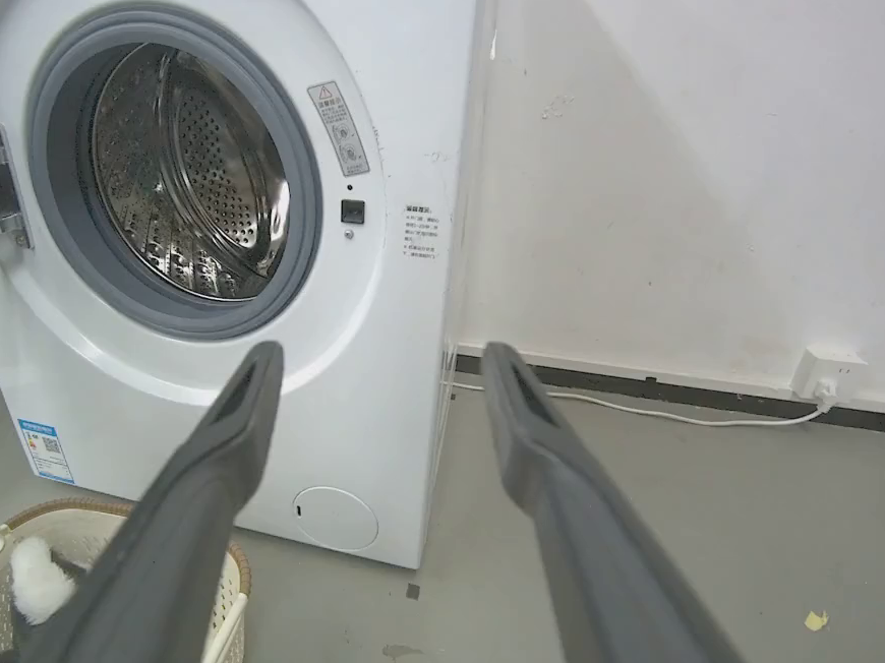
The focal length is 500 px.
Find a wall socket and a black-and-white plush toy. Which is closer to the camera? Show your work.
Wall socket: at (830, 364), depth: about 88.9 cm
Black-and-white plush toy: at (48, 575), depth: about 49.5 cm
Compare the depths: 49.5 < 88.9
Closer: black-and-white plush toy
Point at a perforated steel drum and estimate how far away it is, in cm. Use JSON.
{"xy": [183, 151], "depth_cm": 75.8}
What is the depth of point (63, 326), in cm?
61.5
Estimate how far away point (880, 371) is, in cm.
90.3
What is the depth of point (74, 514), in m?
0.56
